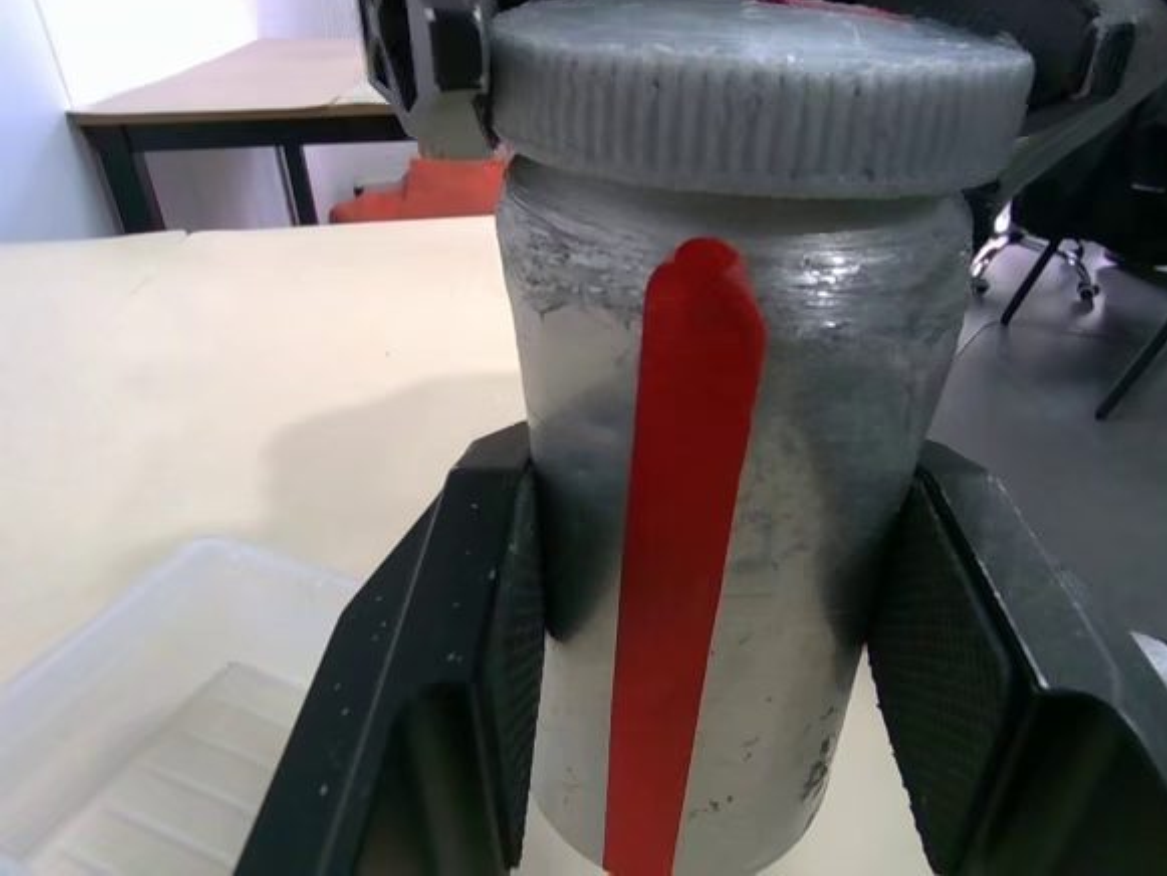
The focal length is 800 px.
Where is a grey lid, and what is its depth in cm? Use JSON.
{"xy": [675, 91], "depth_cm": 5.7}
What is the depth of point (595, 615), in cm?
8.0
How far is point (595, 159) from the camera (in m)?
0.061
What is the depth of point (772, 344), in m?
0.063
